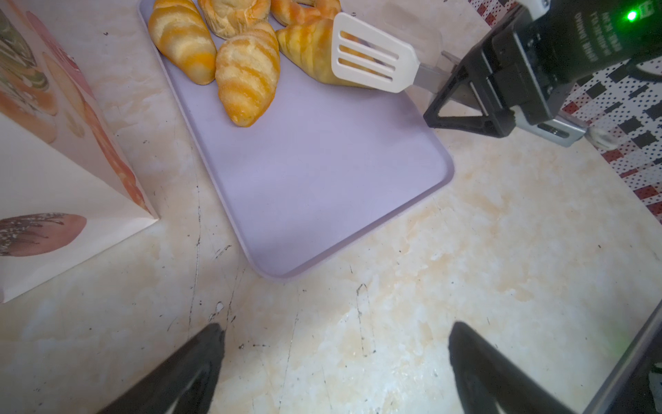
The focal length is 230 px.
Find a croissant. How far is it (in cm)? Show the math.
Location: (180, 33)
Endpoints: (161, 52), (207, 28)
Size in the image = sqrt((207 - 161)**2 + (52 - 28)**2) = 52 px
Physical size ~ 5.5 cm
Depth = focal length * physical size / size in the image = 230 * 5.5 / 52 = 24.3 cm
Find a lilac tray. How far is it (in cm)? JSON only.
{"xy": [341, 157], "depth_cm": 27.5}
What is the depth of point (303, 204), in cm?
24.4
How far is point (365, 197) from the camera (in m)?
0.262
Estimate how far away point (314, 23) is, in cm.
28.9
